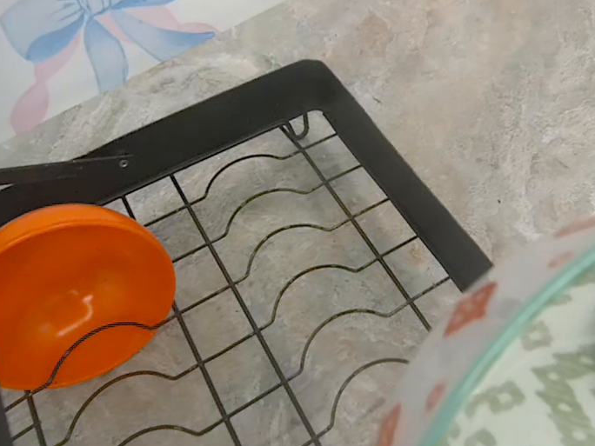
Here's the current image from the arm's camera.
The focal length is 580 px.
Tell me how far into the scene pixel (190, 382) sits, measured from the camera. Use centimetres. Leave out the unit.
37.8
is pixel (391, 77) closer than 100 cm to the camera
Yes.
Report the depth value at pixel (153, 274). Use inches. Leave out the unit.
14.2
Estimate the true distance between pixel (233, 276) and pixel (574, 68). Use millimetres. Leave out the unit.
348
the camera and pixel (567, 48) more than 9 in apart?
Yes.
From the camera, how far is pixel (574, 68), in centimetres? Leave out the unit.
49.7
